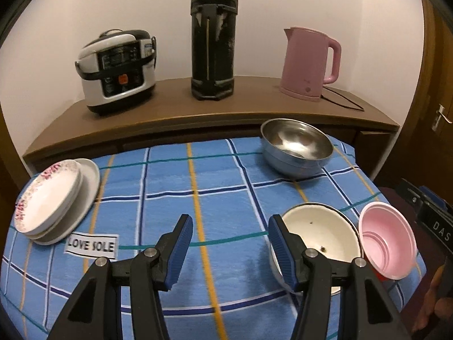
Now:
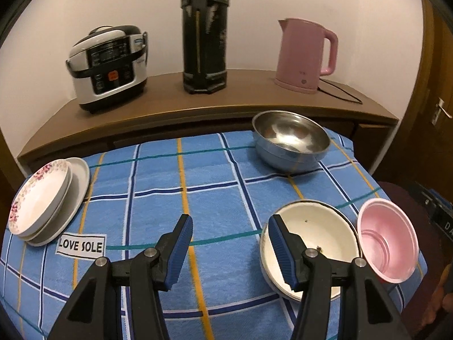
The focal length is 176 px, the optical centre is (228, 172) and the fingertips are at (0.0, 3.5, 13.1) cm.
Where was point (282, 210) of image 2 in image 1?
[289, 213]
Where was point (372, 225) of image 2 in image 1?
[372, 227]
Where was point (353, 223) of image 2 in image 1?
[355, 225]
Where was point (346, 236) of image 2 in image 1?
[348, 237]
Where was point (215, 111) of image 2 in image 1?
[223, 117]
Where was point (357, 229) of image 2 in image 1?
[359, 231]
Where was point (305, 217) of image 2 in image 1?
[310, 219]
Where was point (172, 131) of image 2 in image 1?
[181, 136]
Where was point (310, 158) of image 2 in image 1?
[314, 164]
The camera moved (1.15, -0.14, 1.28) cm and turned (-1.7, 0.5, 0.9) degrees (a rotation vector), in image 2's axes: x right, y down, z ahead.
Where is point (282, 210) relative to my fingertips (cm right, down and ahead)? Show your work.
Match in image 1: (289, 213)
Lens distortion: small
With the camera's turn undone = (289, 213) rotated by (1.7, -0.5, -0.9) degrees = (287, 206)
Disparity in x = 287 - 282 = 5 px, too small to triangulate
Estimated depth: about 16.0 cm
Right of the camera: about 5.1 cm
Down from the camera: about 3.7 cm
Offset = (right, down, depth) - fingertips = (5.1, 3.7, 16.0) - (0.0, 3.5, 13.1) = (5.1, 0.2, 2.9) cm
Would the fingertips close on that exact spot? no
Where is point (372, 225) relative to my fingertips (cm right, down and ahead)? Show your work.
Match in image 1: (372, 227)
Lens distortion: too large to triangulate
Estimated depth: about 17.5 cm
Right of the camera: about 19.9 cm
Down from the camera: about 7.3 cm
Offset = (right, down, depth) - fingertips = (19.9, 7.3, 17.5) - (0.0, 3.5, 13.1) = (19.9, 3.8, 4.4) cm
Would the fingertips close on that exact spot? no
